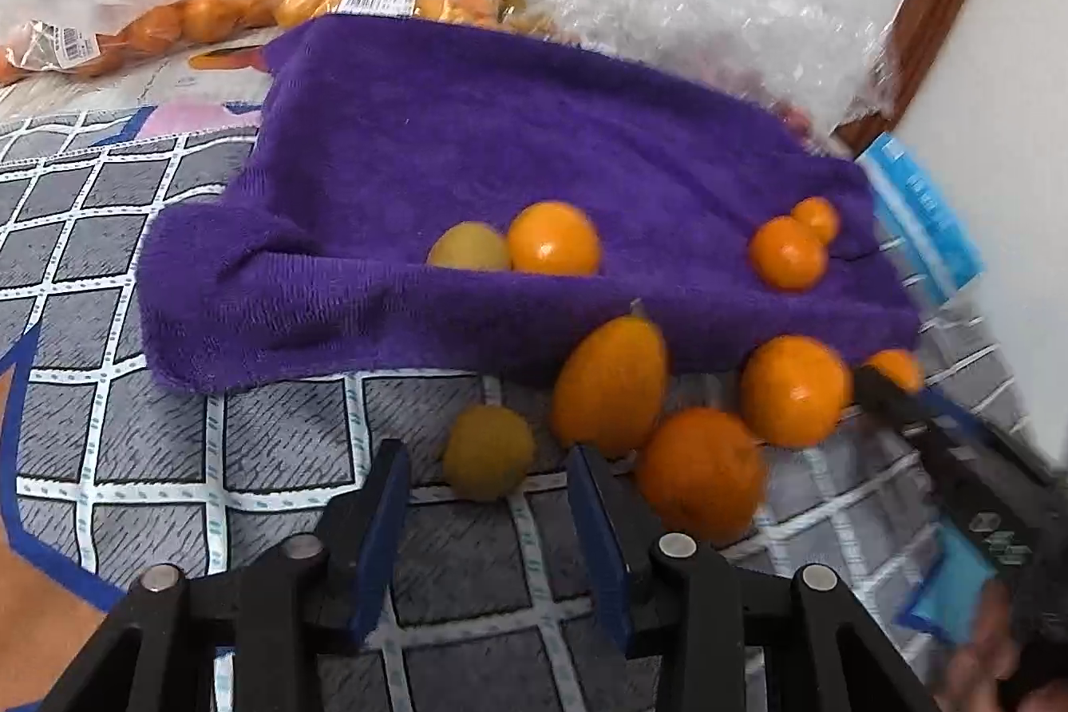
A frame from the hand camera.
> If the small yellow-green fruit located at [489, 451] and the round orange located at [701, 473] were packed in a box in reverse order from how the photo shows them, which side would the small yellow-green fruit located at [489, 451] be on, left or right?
Right
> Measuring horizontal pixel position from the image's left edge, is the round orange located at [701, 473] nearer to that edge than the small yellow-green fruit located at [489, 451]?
No
